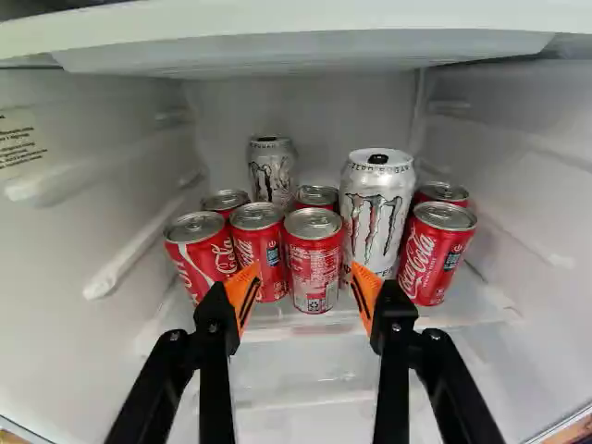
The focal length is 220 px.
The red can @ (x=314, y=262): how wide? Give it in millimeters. Probably around 49 millimeters.
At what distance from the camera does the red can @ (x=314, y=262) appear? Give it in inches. Looks like 8 inches.
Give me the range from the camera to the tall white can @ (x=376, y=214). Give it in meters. Estimated at 0.21 meters.
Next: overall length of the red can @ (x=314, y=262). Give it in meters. I'd guess 0.10 meters.
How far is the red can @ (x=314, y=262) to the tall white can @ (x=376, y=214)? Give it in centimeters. Best guess: 7 centimeters.
